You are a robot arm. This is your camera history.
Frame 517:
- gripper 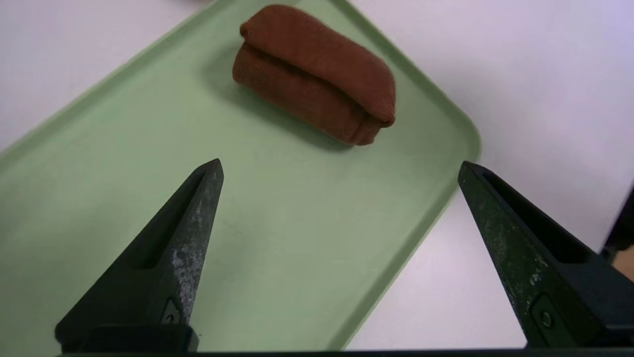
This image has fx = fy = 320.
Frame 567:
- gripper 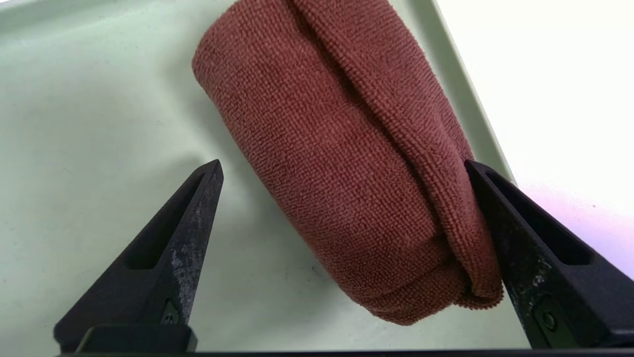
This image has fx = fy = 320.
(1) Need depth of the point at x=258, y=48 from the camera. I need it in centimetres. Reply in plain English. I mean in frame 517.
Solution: Depth: 21.1 cm.
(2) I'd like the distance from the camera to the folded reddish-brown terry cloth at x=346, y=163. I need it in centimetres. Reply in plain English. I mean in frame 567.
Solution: It's roughly 10.3 cm from the lens.
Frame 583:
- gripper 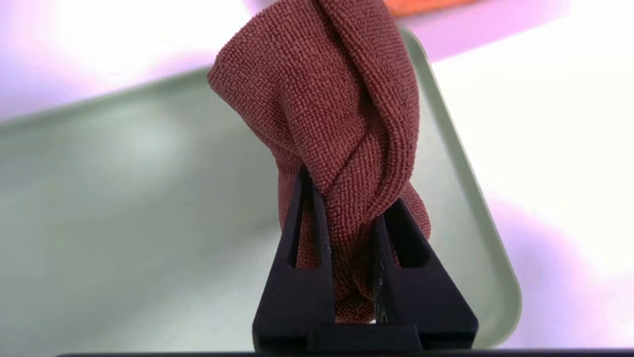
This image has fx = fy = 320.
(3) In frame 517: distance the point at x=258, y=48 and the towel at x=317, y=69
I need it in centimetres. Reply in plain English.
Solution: Straight line: 4.2 cm.
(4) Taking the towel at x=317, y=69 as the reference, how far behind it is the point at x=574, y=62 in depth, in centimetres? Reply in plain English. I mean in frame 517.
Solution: About 16.3 cm.
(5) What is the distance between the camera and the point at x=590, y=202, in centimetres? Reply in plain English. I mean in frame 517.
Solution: Roughly 33.7 cm.
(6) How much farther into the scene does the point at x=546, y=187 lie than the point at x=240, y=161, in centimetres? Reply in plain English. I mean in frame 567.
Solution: Something like 3.0 cm.
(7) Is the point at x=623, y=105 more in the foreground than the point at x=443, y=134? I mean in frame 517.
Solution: no
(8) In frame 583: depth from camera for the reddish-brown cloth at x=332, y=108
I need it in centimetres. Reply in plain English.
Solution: Looks like 10.4 cm.
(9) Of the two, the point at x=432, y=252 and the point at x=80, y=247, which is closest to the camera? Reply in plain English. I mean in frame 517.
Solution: The point at x=80, y=247 is closer to the camera.
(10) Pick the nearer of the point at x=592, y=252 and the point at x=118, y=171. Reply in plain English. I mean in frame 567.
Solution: The nearer one is the point at x=592, y=252.
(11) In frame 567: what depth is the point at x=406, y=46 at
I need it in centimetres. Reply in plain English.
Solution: Depth: 10.6 cm.
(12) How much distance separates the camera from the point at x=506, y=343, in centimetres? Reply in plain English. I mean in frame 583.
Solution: Around 25.6 cm.
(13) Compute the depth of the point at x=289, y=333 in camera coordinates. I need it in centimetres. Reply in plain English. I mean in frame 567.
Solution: That's 14.5 cm.
